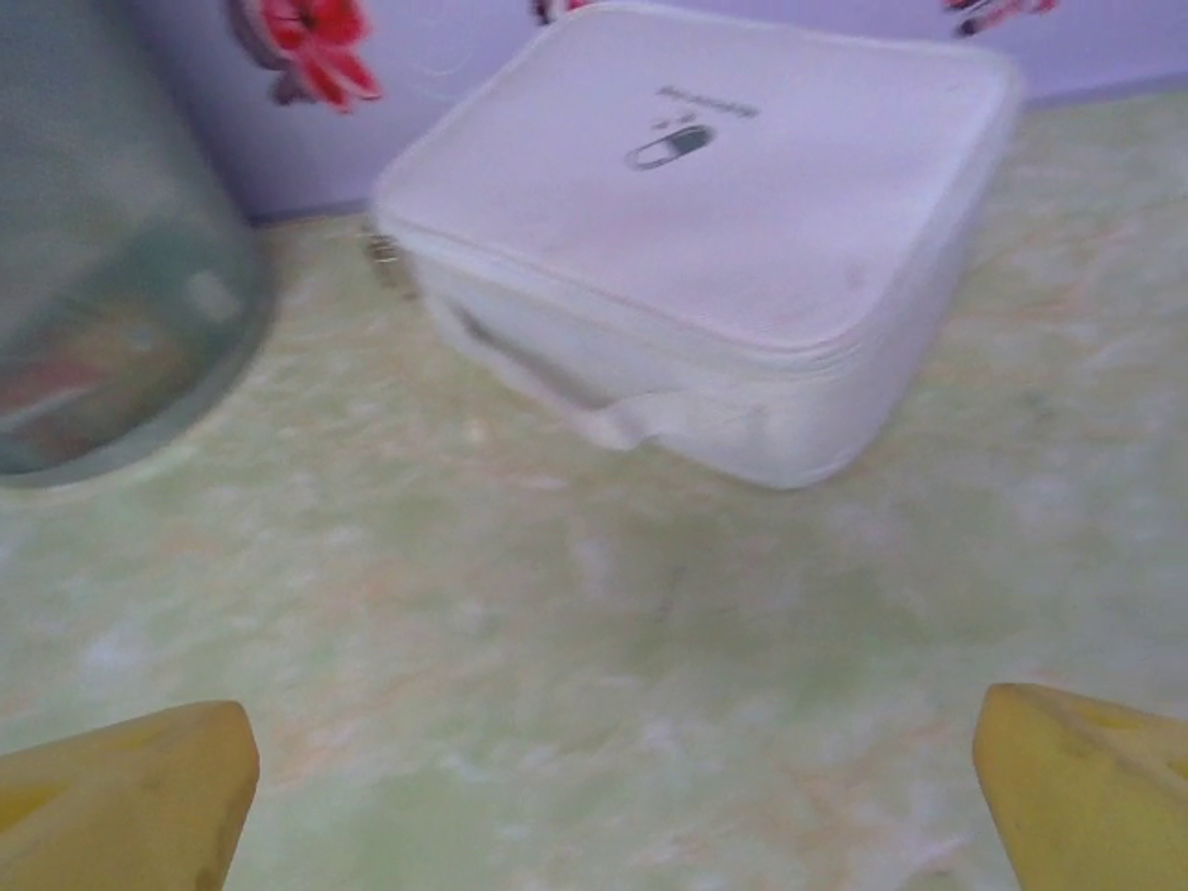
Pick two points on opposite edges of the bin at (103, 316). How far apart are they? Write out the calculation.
Physical span ~ 21.1 cm
Edges: (138, 39), (138, 459)
Span in pixels = 459 - 39 = 420 px
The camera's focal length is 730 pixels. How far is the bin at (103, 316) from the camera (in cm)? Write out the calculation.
Distance from the camera = focal length * physical span / span in pixels = 730 * 21.1 / 420 = 36.7 cm
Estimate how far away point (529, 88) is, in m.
0.38
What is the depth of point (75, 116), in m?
0.30
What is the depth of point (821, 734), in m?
0.27
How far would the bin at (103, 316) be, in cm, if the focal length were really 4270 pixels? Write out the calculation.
Distance from the camera = focal length * physical span / span in pixels = 4270 * 21.1 / 420 = 214.5 cm
